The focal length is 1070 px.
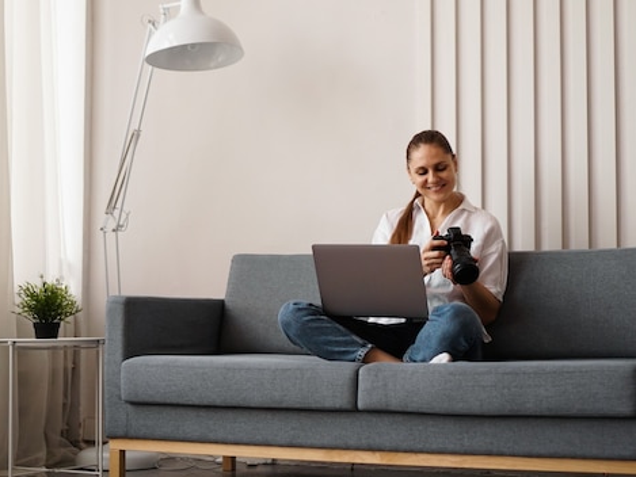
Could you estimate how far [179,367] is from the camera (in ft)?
9.22

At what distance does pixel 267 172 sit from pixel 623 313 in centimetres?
143

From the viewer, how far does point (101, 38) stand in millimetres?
4152

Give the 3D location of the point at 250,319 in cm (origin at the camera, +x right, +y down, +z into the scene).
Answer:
(-21, 25, 337)

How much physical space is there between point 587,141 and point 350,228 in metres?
0.85

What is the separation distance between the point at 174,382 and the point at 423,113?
4.39 feet

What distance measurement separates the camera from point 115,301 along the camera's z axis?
2991 mm

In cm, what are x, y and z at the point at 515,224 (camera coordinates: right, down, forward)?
(64, -5, 345)

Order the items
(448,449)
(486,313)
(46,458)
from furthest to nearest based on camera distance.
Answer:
(46,458), (486,313), (448,449)

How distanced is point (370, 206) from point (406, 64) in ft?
1.64

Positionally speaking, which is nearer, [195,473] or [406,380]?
[406,380]

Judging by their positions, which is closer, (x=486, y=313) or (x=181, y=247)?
(x=486, y=313)

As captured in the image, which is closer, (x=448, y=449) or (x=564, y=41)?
(x=448, y=449)

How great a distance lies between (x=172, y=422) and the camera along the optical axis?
9.29ft

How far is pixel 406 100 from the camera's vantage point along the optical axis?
365 cm

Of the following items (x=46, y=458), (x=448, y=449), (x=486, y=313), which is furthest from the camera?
(x=46, y=458)

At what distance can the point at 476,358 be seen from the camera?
8.93ft

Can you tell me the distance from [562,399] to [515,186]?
3.92ft

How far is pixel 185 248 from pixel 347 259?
1323 mm

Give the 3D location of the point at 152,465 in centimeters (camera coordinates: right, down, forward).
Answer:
(-55, 75, 354)

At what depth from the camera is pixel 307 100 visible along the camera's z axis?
3.80 m

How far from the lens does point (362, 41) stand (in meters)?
3.73

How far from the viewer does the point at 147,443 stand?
288 cm
